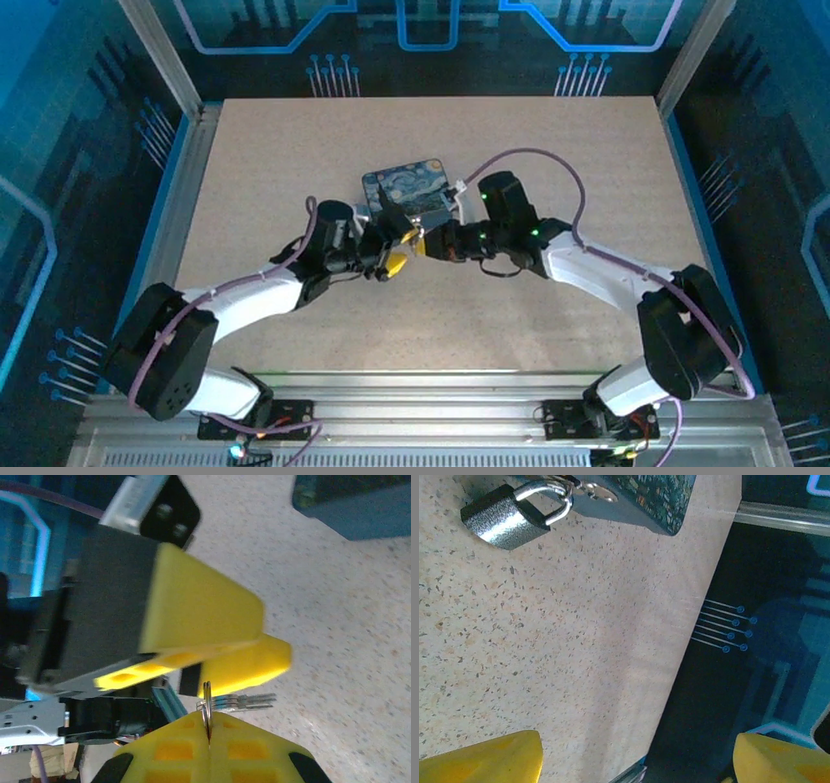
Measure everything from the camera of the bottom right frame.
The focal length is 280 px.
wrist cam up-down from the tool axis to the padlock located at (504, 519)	6.7 centimetres up
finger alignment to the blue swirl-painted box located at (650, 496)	0.6 centimetres to the right, then 7.7 centimetres up
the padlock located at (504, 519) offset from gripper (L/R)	6.4 centimetres to the left
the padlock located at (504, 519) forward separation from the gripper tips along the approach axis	7.4 centimetres
